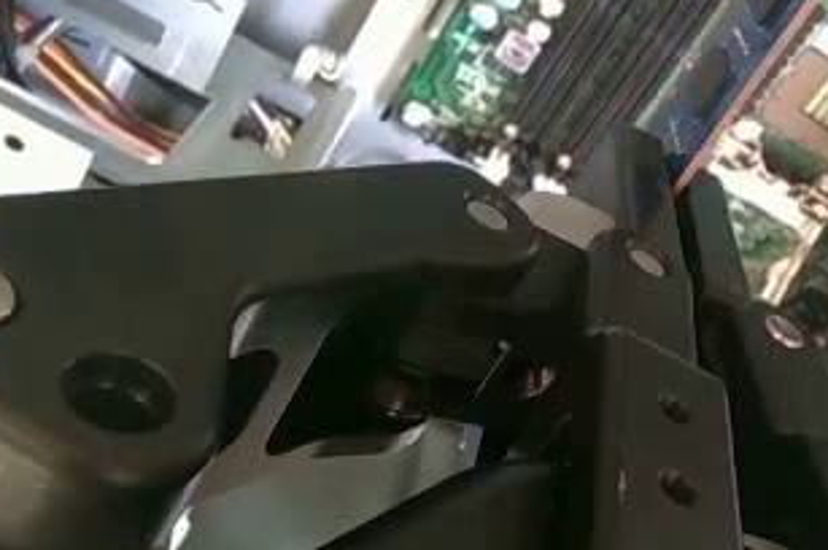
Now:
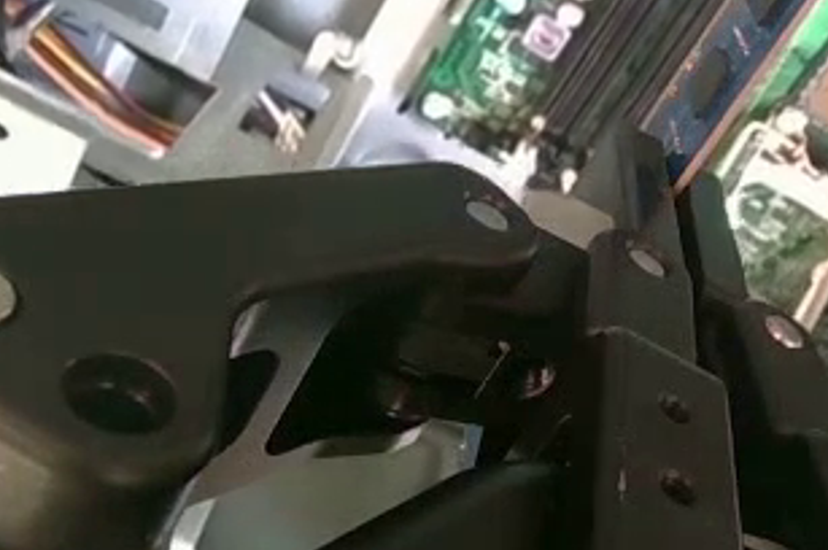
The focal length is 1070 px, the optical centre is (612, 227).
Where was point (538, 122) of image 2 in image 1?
[510, 130]
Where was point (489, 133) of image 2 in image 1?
[465, 140]
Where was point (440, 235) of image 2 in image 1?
on the gripper
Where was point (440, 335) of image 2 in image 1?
on the gripper
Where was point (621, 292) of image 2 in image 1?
on the gripper
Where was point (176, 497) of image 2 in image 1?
on the gripper
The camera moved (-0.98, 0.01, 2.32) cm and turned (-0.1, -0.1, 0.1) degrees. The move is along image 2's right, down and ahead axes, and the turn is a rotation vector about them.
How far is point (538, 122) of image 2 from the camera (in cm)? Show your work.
In image 1: (510, 130)
Lens distortion: small
With the camera's turn undone = (510, 130) rotated by (0.1, 0.1, -0.1) degrees = (512, 128)
Disparity in x = 512 - 538 = -26 px
Pixels from centre = 512 - 612 = -100 px
Depth = (focal length · move right - pixels from centre · move ahead) / disparity = (1070 · (-0.98) - (-100) · 2.32) / (-26) = (-1048.6 - (-232)) / (-26) = -816.6 / (-26) = 31.4 cm
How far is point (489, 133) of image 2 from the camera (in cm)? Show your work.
In image 1: (465, 140)
Lens distortion: small
With the camera's turn undone = (465, 140) rotated by (0.1, 0.1, -0.1) degrees = (467, 138)
Disparity in x = 467 - 489 = -22 px
Pixels from centre = 467 - 612 = -145 px
Depth = (focal length · move right - pixels from centre · move ahead) / disparity = (1070 · (-0.98) - (-145) · 2.32) / (-22) = (-1048.6 - (-336.4)) / (-22) = -712.2 / (-22) = 32.4 cm
